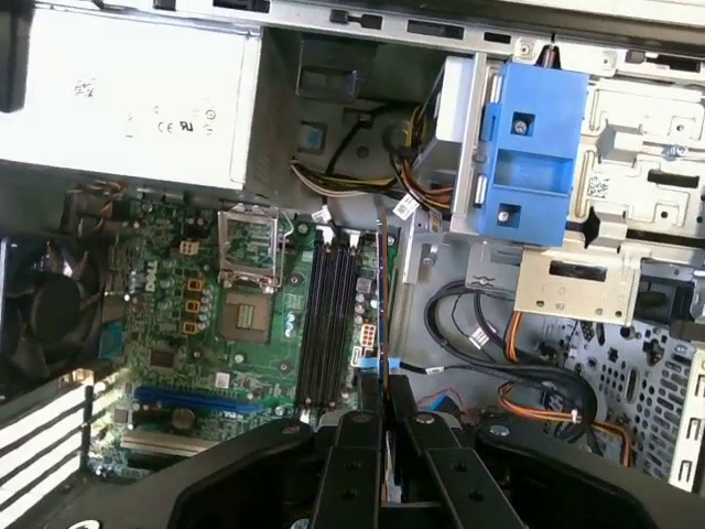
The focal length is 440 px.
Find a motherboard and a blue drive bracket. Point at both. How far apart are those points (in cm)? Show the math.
Motherboard: pixel (240, 330), depth ~ 36.6 cm
Blue drive bracket: pixel (530, 132), depth ~ 20.7 cm
Difference in the image plane ~ 21.4 cm
Depth difference = 36.6 - 20.7 = 15.9 cm
Total distance = sqrt(difference in the image plane**2 + depth difference**2) = sqrt(21.4**2 + 15.9**2) = 26.7 cm
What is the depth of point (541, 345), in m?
0.373
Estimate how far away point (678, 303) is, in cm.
22.5
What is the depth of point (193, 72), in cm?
21.5
